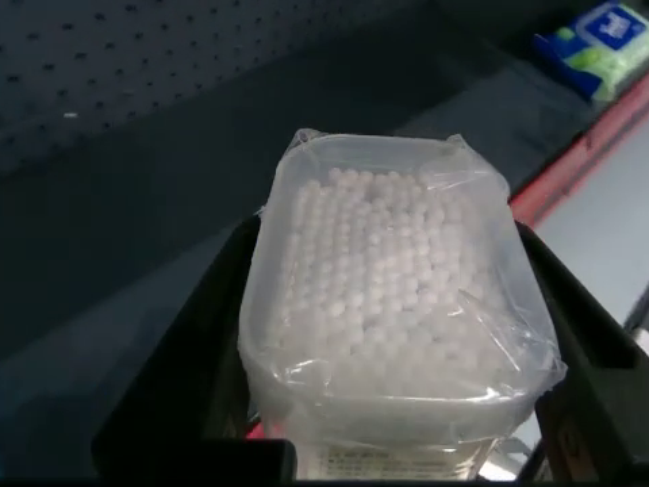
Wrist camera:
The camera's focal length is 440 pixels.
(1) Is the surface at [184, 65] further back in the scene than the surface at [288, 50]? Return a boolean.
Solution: False
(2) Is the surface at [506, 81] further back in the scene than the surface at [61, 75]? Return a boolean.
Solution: True
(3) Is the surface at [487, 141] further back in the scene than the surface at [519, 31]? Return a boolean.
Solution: False
